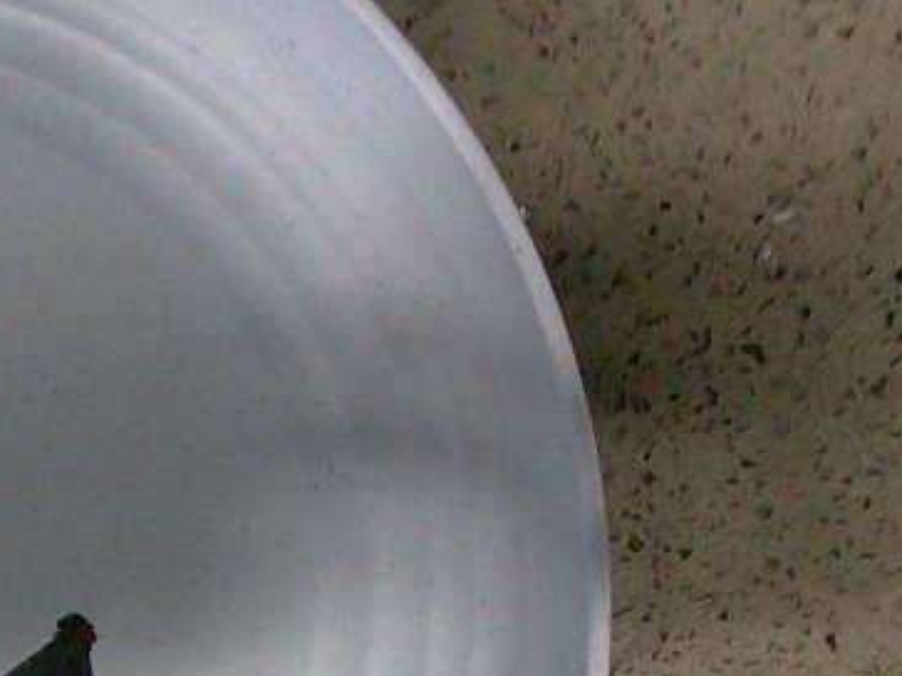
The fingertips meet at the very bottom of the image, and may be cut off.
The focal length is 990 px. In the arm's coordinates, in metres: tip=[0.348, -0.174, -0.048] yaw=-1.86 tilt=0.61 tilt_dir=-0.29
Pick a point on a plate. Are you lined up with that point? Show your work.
Plate: pixel (75, 266)
Where the gripper would land if lowered vertically: (471, 632)
Offset right in the image ≈ -0.057 m
Offset up in the image ≈ 0.050 m
Image right, in the arm's axes = (cos(yaw), sin(yaw)) = (cos(-1.86), sin(-1.86)) = (-0.285, -0.958)
Image up, in the arm's axes = (-sin(yaw), cos(yaw)) = (0.958, -0.285)
Move = offset right × image right + offset up × image up = -0.057 × (-0.285, -0.958) + 0.050 × (0.958, -0.285) = (0.064, 0.040) m
Goal = tip + move = (0.348, -0.174) + (0.064, 0.040) = (0.412, -0.134) m
Length of the move = √(0.064² + 0.040²) = 0.075 m
Lined up (within 0.02 m)? 0.075 ≥ 0.02, so no
